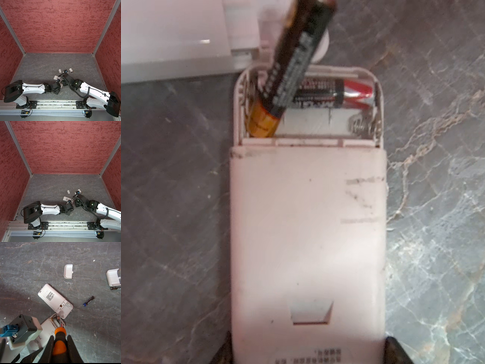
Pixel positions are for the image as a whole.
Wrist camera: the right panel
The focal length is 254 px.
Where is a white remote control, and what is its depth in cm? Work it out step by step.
Pixel: (307, 227)
Endpoints: (230, 250), (385, 250)
Apparent size = 385 − 230 = 155 px
Actual size ≈ 5.2 cm
Distance = focal length × actual size / apparent size = 254 × 5.2 / 155 = 8.5 cm
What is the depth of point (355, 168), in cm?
8.5
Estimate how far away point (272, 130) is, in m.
0.09
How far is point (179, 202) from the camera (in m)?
0.09
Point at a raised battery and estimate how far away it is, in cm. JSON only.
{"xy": [292, 60], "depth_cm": 7.1}
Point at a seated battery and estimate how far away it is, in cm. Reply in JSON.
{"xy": [336, 93], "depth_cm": 9.0}
